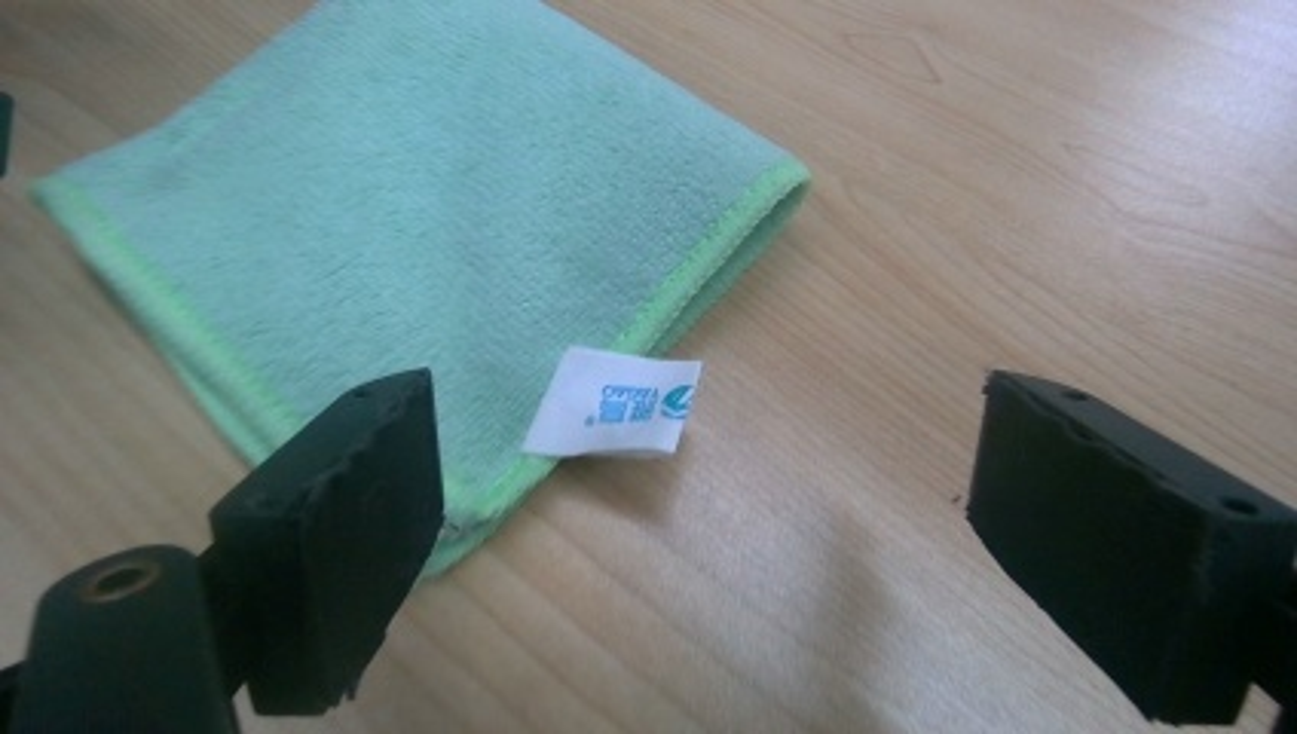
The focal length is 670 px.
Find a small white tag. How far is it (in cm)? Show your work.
Position in the image: (619, 399)
Opposite edges: (607, 453), (619, 356)
Apparent size = sqrt((619 - 607)^2 + (453 - 356)^2) = 98 px
Actual size: about 1.9 cm
Depth = focal length * actual size / apparent size = 670 * 1.9 / 98 = 13.0 cm
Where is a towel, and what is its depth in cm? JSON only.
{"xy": [445, 197], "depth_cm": 15.2}
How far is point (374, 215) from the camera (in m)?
0.152
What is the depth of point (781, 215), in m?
0.154
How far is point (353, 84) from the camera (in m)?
0.161
